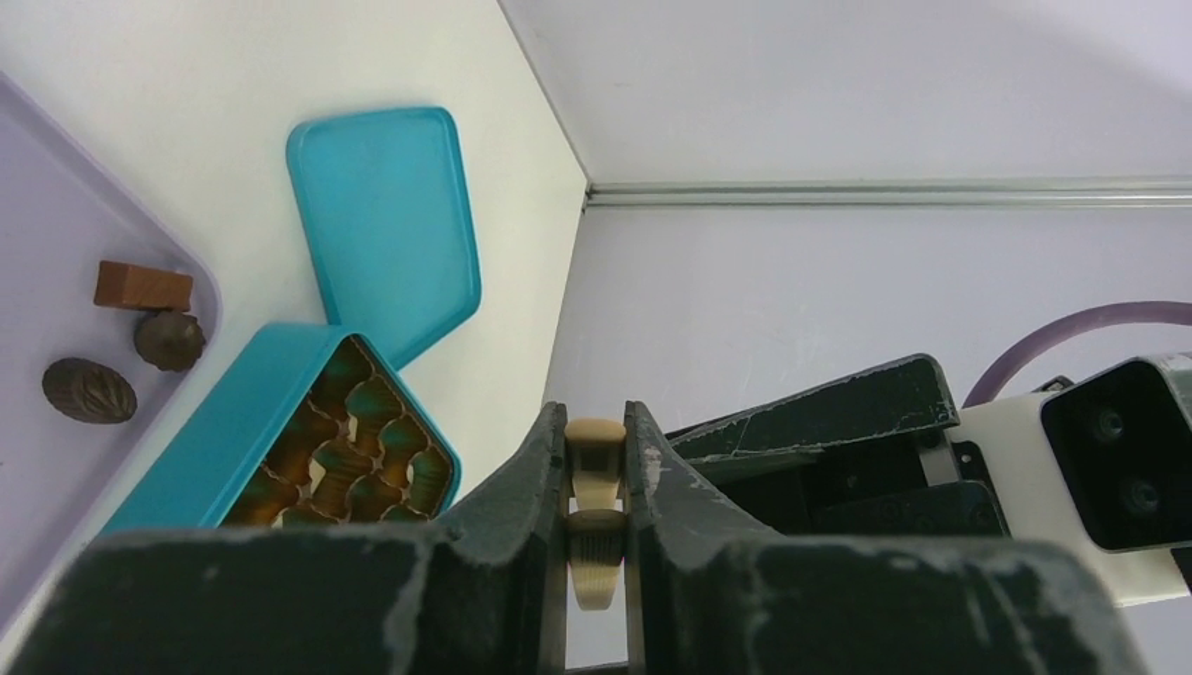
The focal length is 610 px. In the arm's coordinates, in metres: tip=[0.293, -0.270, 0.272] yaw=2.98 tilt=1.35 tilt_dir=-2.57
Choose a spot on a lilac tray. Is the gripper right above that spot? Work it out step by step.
Lilac tray: at (72, 221)
Spot straight below the gripper: left of the image
Offset right in the image ≈ 0.052 m
Offset up in the image ≈ 0.052 m
Image right, in the arm's axes = (cos(yaw), sin(yaw)) = (cos(2.98), sin(2.98)) = (-0.987, 0.161)
Image up, in the arm's axes = (-sin(yaw), cos(yaw)) = (-0.161, -0.987)
Move = offset right * image right + offset up * image up = 0.052 * (-0.987, 0.161) + 0.052 * (-0.161, -0.987) = (-0.060, -0.043) m
Goal = tip + move = (0.293, -0.270) + (-0.060, -0.043) = (0.233, -0.313) m
Length of the move = sqrt((-0.060)^2 + (-0.043)^2) = 0.074 m
Lined up (within 0.02 m)? 0.074 >= 0.02, so no
